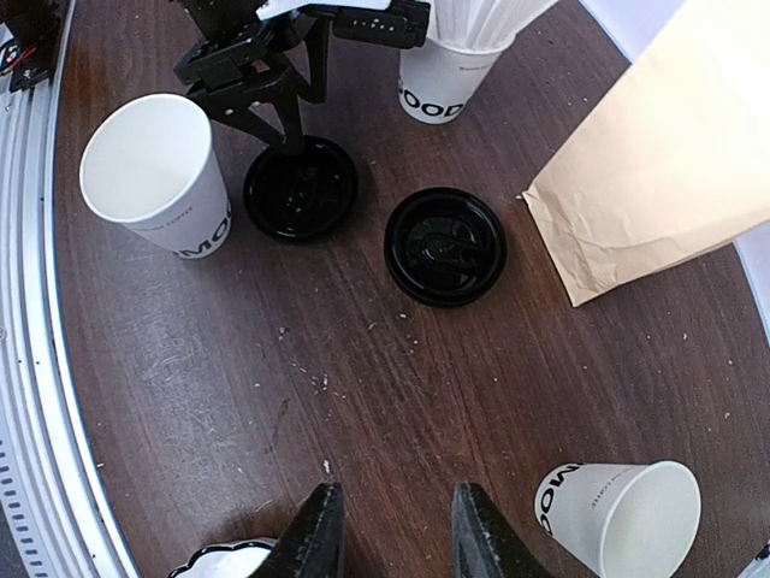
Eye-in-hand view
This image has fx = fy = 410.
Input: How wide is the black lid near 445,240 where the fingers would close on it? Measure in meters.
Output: 0.088 m
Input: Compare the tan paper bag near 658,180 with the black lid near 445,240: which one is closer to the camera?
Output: the tan paper bag
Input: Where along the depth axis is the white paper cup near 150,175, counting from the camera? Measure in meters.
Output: 0.195 m
